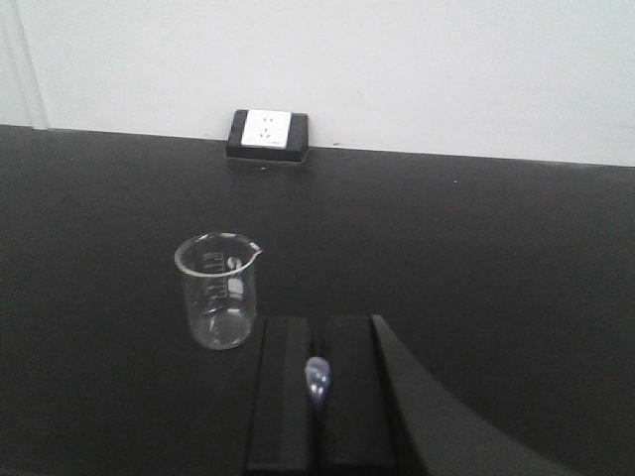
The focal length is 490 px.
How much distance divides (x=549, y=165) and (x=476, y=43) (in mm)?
263

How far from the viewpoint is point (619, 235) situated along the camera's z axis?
2.278ft

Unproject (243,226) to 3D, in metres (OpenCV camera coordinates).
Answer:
(-0.105, 0.003, 0.691)

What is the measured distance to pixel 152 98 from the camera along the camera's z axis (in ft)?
3.224

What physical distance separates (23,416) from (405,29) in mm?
783

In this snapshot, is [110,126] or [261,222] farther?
[110,126]

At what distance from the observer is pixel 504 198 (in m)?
0.787

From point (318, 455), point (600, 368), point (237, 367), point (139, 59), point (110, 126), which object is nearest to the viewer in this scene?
point (318, 455)

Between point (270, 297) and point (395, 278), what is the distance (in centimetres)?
15.3

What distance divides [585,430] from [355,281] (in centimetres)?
26.9

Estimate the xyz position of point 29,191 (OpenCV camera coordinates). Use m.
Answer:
(-0.453, -0.051, 0.773)

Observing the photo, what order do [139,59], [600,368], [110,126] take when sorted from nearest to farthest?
1. [600,368]
2. [139,59]
3. [110,126]

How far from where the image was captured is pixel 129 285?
0.563m

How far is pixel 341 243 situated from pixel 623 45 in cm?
60.3

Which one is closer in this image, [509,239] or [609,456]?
[609,456]

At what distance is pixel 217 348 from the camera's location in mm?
472

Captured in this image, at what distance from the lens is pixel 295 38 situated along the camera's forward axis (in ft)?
2.922

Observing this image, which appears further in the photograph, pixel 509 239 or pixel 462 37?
pixel 462 37

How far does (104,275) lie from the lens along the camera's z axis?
0.579m

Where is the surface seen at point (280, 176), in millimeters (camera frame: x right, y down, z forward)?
(-66, -85, 853)

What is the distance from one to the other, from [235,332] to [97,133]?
0.731 m

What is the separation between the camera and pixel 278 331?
0.111 m

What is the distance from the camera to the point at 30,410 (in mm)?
410
